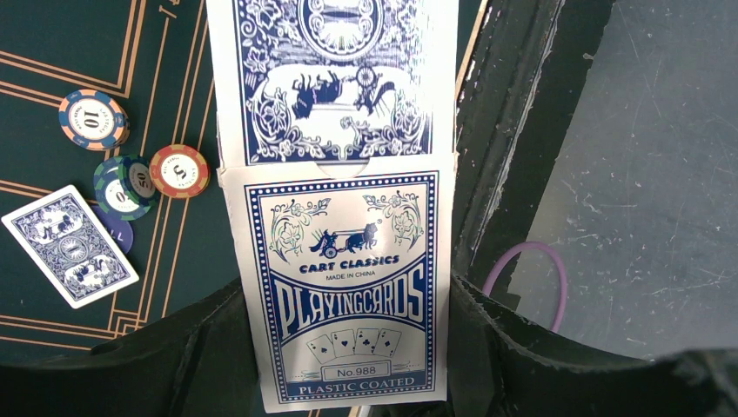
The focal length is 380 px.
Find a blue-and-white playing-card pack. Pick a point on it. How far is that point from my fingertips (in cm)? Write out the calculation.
Where the fingertips would meet: at (354, 273), depth ≈ 14.8 cm
Blue-and-white playing-card pack: at (334, 67), depth ≈ 9.5 cm
Forward = object depth - fingertip depth = 9.5 - 14.8 = -5.3 cm
Right of the fingertips ≈ -0.2 cm
Down from the fingertips ≈ -6.1 cm
Straight-line distance = sqrt(forward^2 + right^2 + down^2) = sqrt((-5.3)^2 + (-0.2)^2 + (-6.1)^2) = 8.1 cm
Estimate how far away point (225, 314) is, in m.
0.095
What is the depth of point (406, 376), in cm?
12.6
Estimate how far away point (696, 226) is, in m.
0.404
